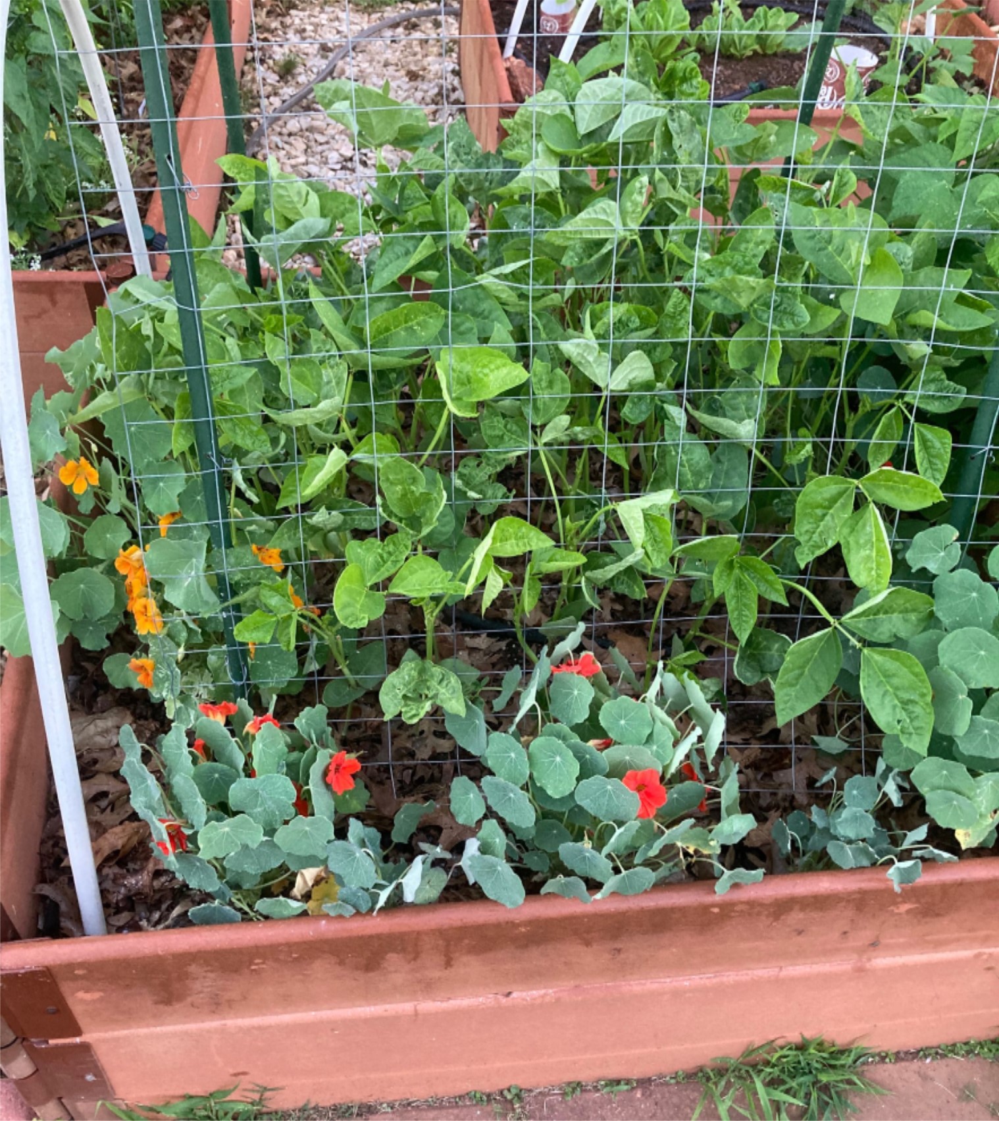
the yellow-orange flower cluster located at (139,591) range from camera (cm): 218.9
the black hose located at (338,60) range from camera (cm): 432.6
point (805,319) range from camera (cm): 206.8
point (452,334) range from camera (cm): 213.5
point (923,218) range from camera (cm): 218.8
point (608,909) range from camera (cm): 204.7
